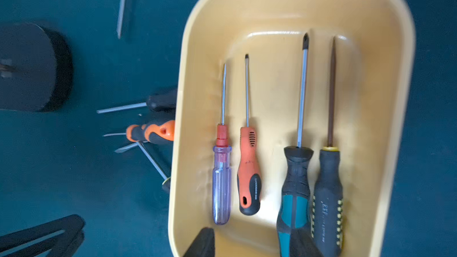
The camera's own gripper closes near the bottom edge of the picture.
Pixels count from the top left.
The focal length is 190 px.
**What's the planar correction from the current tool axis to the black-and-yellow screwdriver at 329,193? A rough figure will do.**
Right by 0.07 m, then down by 0.04 m.

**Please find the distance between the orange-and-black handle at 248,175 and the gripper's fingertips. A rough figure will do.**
About 0.11 m.

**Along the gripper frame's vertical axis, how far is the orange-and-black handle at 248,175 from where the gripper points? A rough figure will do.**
Down by 0.04 m.

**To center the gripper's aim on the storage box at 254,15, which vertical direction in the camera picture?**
Up.

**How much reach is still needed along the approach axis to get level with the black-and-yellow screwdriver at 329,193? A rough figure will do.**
About 0.07 m.

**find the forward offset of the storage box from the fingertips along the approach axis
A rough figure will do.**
About 0.15 m.

